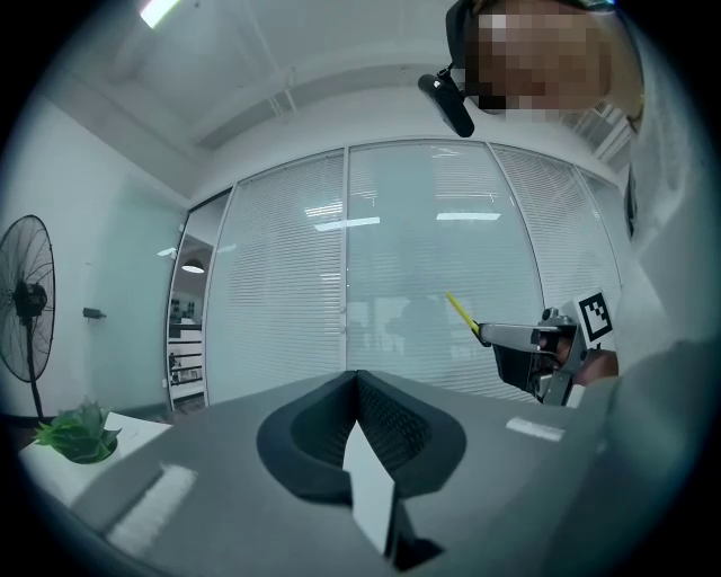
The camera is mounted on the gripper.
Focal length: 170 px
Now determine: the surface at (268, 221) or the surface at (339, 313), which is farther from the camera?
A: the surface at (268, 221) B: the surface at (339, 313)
A
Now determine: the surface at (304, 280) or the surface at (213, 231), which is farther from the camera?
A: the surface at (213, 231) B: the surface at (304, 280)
A
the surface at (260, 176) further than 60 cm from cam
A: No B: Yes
B
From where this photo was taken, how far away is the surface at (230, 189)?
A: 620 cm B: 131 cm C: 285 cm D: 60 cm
B
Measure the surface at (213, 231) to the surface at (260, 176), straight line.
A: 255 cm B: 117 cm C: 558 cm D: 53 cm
B
